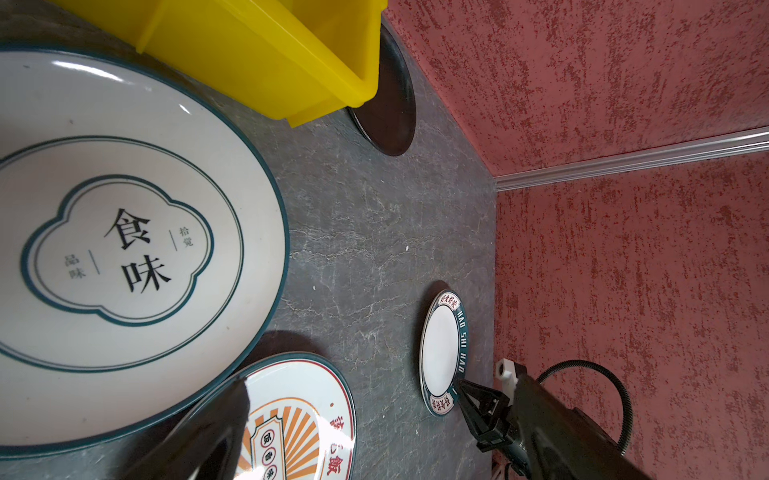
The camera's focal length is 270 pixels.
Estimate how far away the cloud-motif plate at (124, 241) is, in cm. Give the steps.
Physical span ≈ 17.7 cm
Opposite edges: (143, 73), (143, 426)
Span in the image = 426 − 73 = 353 px
Distance = focal length × physical span ÷ span in the image = 270 × 17.7 ÷ 353 = 13.5 cm
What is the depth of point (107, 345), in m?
0.140
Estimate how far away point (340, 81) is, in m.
0.160
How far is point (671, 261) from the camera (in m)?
0.600
